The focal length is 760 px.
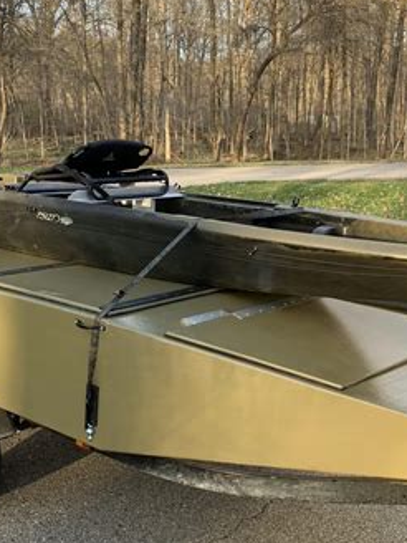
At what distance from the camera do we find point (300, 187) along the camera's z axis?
578 inches

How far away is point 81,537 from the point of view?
127 inches

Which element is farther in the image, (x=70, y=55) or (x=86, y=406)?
(x=70, y=55)

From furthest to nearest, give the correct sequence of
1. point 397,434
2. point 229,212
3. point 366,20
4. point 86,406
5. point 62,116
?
point 62,116 > point 366,20 > point 229,212 > point 86,406 > point 397,434

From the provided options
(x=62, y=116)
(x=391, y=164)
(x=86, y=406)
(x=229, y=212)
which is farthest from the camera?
(x=62, y=116)

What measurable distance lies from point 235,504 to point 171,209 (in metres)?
1.76

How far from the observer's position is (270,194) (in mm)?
13983

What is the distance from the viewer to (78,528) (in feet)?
10.8

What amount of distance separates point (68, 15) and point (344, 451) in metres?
28.8

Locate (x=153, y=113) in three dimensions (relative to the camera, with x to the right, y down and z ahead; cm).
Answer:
(-287, -899, 4273)

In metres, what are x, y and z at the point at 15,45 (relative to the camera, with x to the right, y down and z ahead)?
(-6.08, -7.31, 24.13)

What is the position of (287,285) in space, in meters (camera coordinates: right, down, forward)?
(0.31, 0.05, 2.84)

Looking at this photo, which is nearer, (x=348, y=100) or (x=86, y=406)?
(x=86, y=406)

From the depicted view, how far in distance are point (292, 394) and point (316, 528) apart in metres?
1.24

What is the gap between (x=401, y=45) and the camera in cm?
3030

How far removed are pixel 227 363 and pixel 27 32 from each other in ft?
79.7

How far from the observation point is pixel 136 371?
8.63 feet

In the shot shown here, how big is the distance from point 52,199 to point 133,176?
927 mm

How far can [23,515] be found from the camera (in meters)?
3.38

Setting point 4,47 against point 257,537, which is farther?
point 4,47

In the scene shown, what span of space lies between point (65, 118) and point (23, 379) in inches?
2096

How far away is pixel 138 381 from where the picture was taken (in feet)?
8.65

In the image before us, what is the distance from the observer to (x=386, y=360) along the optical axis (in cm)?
276
